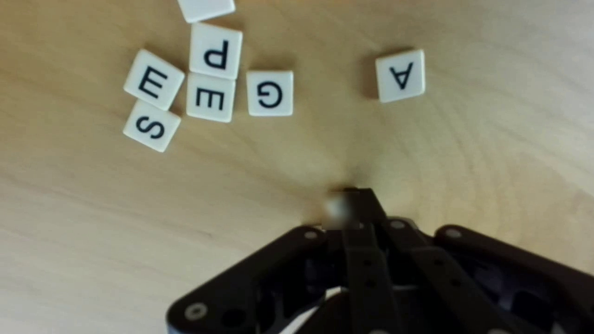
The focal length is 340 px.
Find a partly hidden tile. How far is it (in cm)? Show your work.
Pixel: (151, 125)
Opposite edges: (130, 115), (172, 135)
Size in the image = √((172 − 130)² + (135 − 115)²) = 47 px
Actual size ≈ 1.9 cm
Depth = focal length × actual size ÷ size in the image = 340 × 1.9 ÷ 47 = 13.7 cm
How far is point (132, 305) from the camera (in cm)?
20.9
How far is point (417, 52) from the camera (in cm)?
13.6
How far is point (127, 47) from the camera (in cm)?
13.2
